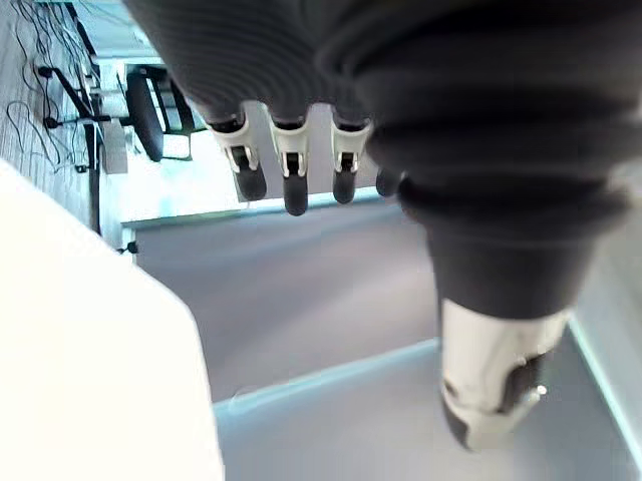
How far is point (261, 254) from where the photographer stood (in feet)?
4.063

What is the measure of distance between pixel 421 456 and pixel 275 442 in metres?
0.442

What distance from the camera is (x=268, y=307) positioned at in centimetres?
112.9

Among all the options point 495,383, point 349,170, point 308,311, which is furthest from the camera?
point 308,311

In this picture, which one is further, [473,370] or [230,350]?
[230,350]

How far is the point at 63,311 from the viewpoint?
218 mm

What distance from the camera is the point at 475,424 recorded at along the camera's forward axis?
3.43 inches

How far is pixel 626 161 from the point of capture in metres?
0.052

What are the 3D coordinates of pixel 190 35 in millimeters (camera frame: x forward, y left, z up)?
(68, 31, 48)

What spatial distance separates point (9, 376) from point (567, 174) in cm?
27.0

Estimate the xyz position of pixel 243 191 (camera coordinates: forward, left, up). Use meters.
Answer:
(0.171, 0.048, 0.032)

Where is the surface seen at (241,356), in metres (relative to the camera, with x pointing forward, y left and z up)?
(1.043, 0.301, -0.366)

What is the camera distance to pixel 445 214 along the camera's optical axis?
0.064 metres

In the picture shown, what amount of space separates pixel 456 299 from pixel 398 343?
3.508 ft

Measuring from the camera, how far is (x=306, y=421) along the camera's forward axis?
95.1 cm

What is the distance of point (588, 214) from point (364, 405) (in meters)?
1.051

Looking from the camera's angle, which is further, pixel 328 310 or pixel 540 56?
pixel 328 310

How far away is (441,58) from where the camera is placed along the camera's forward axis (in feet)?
0.161

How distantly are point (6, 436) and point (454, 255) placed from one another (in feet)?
0.790

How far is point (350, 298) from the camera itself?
1150 millimetres

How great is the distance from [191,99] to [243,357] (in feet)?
3.499

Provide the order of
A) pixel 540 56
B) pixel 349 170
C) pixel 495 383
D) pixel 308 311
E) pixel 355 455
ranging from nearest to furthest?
pixel 540 56
pixel 495 383
pixel 349 170
pixel 355 455
pixel 308 311
